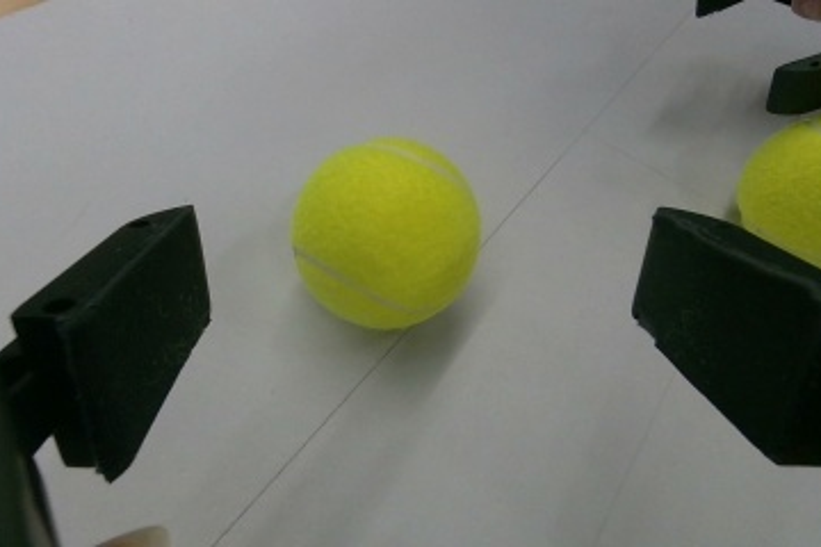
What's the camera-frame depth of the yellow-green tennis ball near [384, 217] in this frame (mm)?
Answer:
146
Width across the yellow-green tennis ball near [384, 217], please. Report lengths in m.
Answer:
0.060
